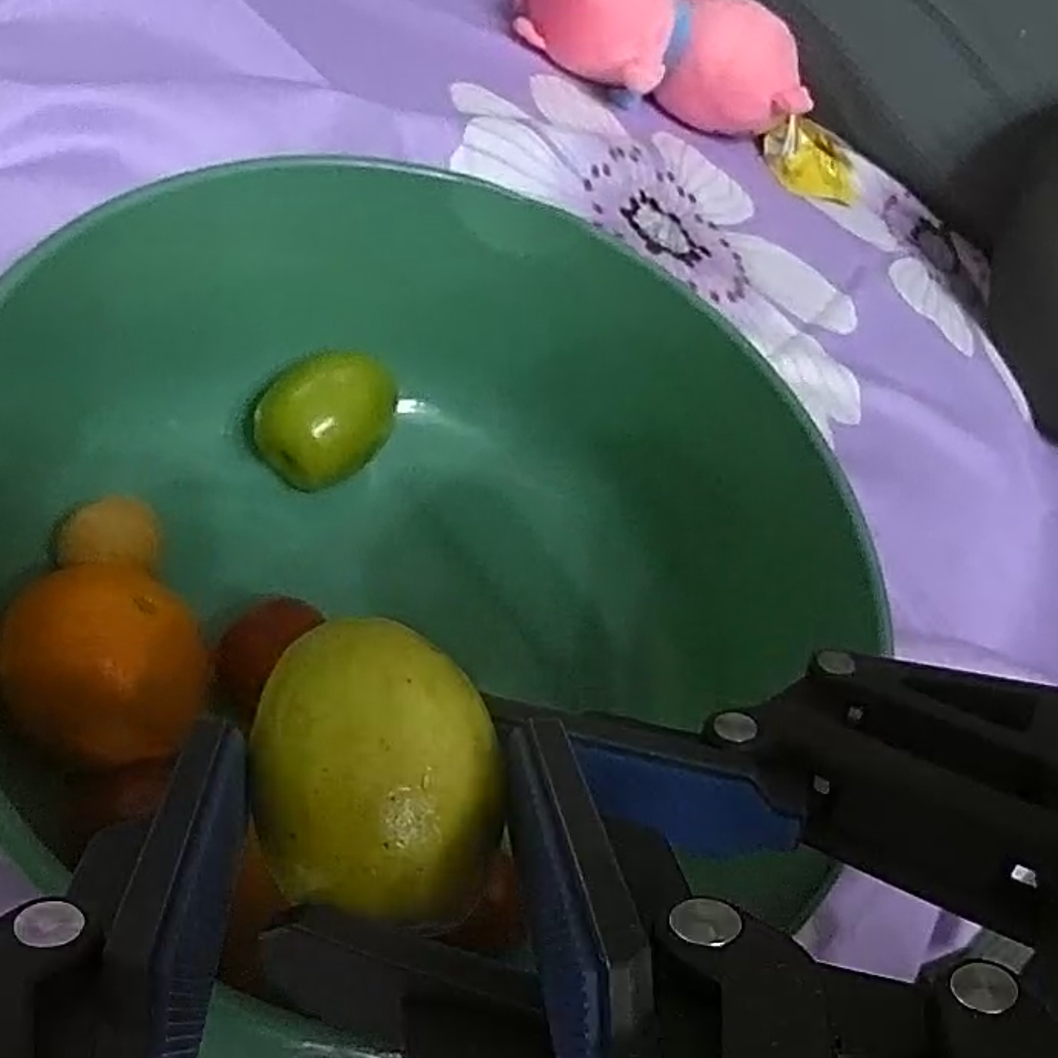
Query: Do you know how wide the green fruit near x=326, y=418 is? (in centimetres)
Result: 4.1 cm
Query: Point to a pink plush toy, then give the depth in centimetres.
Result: x=656, y=34, 46.5 cm
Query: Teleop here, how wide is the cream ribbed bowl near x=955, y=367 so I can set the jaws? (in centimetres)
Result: not in view
